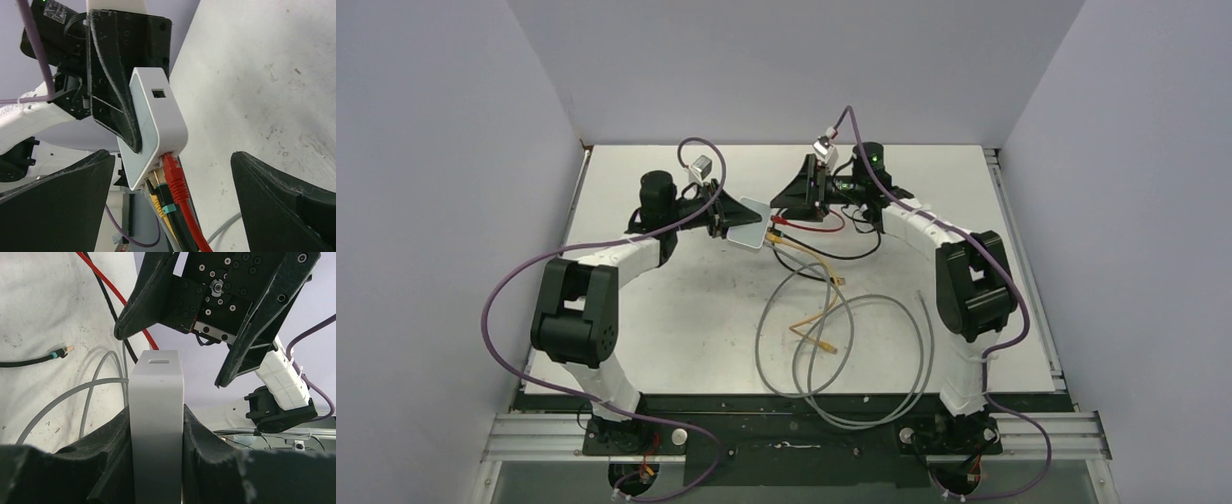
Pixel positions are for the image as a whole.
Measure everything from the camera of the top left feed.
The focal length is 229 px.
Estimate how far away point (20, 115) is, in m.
0.349
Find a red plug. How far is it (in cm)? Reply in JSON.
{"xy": [175, 178], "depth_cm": 15.4}
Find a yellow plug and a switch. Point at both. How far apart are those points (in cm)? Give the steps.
Yellow plug: at (156, 202), depth ≈ 18.6 cm
Switch: at (157, 131), depth ≈ 15.0 cm
Difference in the image plane ≈ 5.9 cm
Depth difference = 18.6 - 15.0 = 3.6 cm
Distance = √(difference in the image plane² + depth difference²) = √(5.9² + 3.6²) = 6.9 cm
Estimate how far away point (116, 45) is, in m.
0.194
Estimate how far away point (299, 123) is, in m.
0.295
